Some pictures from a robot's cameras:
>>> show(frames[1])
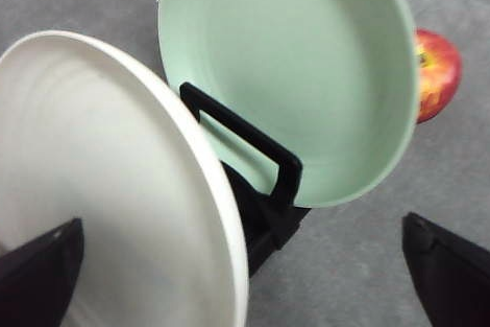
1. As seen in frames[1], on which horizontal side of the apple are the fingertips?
left
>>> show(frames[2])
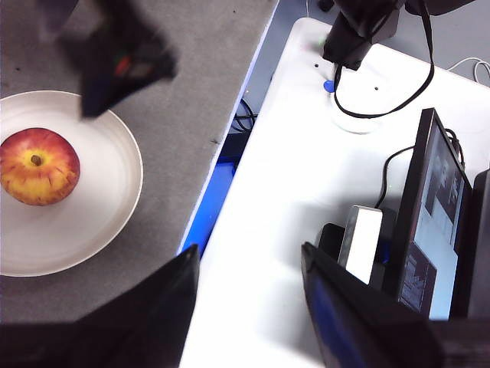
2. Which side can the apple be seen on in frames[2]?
left
